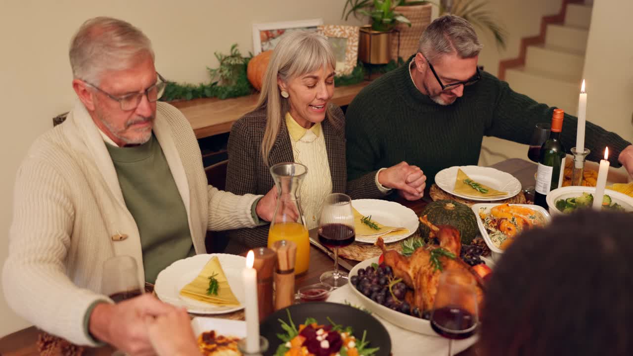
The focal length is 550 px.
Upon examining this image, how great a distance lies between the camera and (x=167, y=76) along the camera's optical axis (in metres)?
3.09

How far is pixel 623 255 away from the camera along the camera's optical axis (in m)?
0.48

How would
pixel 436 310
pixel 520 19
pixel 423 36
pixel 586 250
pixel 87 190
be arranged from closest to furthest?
pixel 586 250, pixel 436 310, pixel 87 190, pixel 423 36, pixel 520 19

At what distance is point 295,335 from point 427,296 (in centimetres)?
31

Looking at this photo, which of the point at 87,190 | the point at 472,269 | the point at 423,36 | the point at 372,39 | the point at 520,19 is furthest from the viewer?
the point at 520,19

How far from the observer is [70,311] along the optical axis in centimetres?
111

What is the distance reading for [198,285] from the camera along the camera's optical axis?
1.39 metres

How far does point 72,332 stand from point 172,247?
28.3 inches

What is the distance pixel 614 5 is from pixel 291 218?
3.33 meters

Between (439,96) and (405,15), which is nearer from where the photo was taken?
(439,96)

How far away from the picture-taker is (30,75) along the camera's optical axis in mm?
2598

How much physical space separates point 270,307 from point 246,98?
7.02ft

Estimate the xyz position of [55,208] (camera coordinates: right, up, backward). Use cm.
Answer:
(-66, -8, -139)

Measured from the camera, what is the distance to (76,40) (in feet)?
4.89

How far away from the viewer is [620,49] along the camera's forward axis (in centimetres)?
376

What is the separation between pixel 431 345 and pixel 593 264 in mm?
766

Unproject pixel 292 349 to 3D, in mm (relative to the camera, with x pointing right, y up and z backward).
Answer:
(-48, -341, -1090)

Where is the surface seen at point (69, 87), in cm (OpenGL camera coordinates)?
(-124, 45, -275)

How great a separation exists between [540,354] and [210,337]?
0.78 meters

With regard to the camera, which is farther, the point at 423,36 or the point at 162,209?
the point at 423,36

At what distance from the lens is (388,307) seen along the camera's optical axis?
4.14 ft

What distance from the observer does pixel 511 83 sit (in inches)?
223

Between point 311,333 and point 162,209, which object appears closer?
point 311,333
